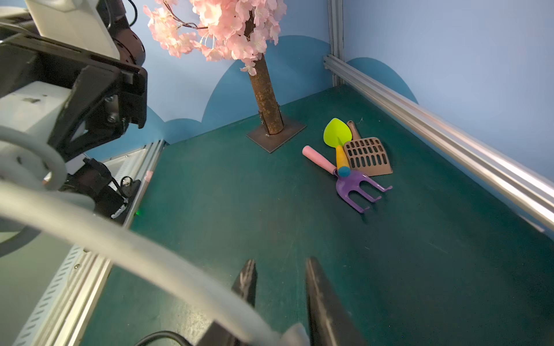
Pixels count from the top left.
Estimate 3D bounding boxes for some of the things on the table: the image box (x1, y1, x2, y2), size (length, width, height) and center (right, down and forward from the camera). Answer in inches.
brown slotted scoop: [343, 121, 393, 176], [4.4, 3.1, 0.9], [7.9, -1.7, 17.6] in

